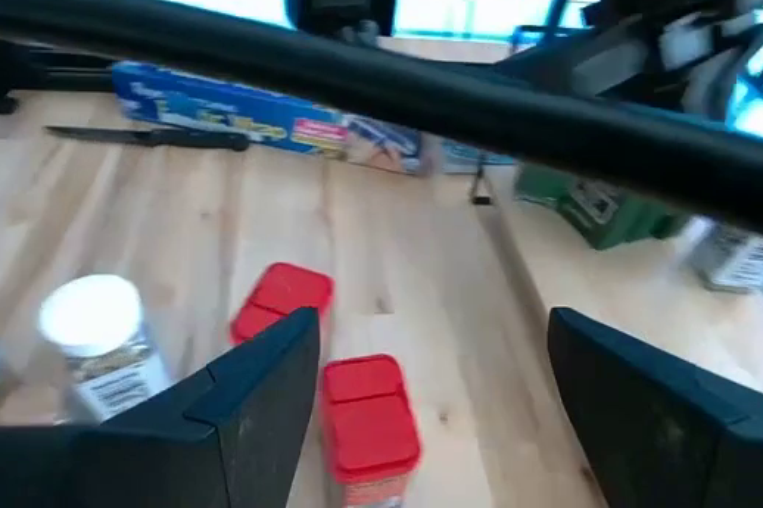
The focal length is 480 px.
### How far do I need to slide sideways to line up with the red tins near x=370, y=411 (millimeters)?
Maybe 22 mm to the left.

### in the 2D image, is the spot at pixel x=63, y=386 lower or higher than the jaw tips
The spot at pixel x=63, y=386 is lower in the 2D image.

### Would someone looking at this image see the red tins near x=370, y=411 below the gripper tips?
Yes.

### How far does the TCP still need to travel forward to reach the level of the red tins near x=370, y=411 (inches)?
Estimated 4.2 in.

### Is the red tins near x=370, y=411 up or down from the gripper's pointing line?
It's down in the gripper's frame.

